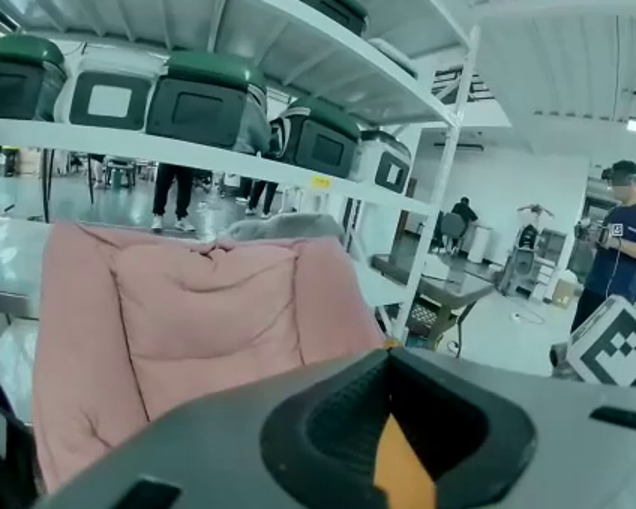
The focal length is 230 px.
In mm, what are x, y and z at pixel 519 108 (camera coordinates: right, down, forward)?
(2546, -1942, 1828)

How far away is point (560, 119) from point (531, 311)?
2.78 m

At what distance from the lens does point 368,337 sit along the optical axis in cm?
49.4

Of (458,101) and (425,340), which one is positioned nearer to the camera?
(458,101)

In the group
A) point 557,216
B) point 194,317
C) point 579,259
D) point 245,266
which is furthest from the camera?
point 579,259

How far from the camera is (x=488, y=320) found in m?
2.02

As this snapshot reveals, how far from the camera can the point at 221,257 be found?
471 millimetres

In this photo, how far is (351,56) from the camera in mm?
569

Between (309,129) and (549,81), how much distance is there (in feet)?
9.56

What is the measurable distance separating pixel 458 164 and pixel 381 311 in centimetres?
413.7

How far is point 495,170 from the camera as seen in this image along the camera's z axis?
3.15 m

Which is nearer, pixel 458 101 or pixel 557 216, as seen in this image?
pixel 458 101

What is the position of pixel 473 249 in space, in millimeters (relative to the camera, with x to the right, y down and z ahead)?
(2804, -36, 3487)

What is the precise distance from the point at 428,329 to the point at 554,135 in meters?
3.69

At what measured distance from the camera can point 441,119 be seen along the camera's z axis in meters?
0.76

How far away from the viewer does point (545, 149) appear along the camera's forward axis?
2.35m

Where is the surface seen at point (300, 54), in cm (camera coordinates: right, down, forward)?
(-10.4, -69.4, 64.7)

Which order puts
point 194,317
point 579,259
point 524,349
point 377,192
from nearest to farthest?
point 194,317 < point 377,192 < point 524,349 < point 579,259

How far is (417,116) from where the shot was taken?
0.89m

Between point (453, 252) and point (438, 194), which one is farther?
point (453, 252)

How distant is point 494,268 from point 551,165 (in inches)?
85.20

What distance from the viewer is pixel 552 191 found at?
7.795 ft

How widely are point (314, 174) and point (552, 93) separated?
3.20 meters
